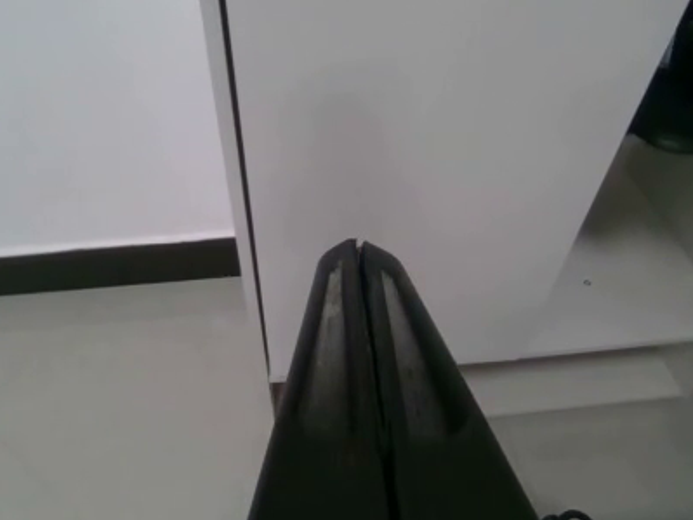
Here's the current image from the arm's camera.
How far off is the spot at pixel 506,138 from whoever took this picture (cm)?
about 30.4 centimeters

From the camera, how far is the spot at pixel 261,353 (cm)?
about 40.9 centimeters

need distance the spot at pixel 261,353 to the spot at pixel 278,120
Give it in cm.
about 19.3 centimeters

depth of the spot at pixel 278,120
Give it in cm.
about 27.6 centimeters

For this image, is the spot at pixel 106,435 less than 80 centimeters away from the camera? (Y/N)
Y

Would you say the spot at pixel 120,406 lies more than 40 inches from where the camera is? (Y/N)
N

